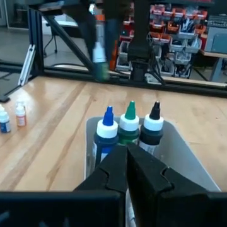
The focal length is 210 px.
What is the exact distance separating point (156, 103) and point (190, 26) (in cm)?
207.5

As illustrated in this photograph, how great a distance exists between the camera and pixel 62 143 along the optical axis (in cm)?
38.9

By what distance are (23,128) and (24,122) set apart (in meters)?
0.017

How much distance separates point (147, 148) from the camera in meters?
0.308

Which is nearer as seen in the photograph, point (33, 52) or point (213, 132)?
point (213, 132)

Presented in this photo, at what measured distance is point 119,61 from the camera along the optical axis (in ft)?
7.860

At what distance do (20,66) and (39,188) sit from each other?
0.586m

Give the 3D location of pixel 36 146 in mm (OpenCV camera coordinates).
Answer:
(-142, 61, 371)

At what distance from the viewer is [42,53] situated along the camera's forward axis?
70.7cm

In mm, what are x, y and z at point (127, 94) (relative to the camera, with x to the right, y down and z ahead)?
(44, -58, 644)

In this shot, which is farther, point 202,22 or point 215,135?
point 202,22

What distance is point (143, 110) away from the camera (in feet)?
1.822

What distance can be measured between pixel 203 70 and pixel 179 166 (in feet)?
11.335

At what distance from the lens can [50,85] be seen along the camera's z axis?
2.151 ft

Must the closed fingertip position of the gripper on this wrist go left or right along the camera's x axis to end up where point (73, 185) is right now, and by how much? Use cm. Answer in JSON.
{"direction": "left", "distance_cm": 6.5}

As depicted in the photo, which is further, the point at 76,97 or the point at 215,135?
the point at 76,97

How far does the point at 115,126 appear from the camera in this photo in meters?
0.273

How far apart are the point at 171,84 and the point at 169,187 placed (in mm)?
717

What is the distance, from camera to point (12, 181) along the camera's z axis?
0.293 m

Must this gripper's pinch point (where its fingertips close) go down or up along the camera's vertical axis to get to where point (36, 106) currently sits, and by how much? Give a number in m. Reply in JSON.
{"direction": "up", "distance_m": 0.038}

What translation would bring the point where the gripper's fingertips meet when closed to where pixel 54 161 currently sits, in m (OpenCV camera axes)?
(-0.106, 0.061, 0.232)

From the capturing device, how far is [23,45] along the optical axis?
3774 millimetres

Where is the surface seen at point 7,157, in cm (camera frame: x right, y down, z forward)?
(-17.8, 7.4, 33.7)

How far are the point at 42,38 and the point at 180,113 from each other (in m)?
0.514

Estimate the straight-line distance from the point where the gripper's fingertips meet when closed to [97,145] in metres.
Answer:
0.172

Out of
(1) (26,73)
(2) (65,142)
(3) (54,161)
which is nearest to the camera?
(3) (54,161)

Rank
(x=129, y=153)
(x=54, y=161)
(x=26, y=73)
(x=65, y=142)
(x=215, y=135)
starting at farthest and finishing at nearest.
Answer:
(x=26, y=73) → (x=215, y=135) → (x=65, y=142) → (x=54, y=161) → (x=129, y=153)
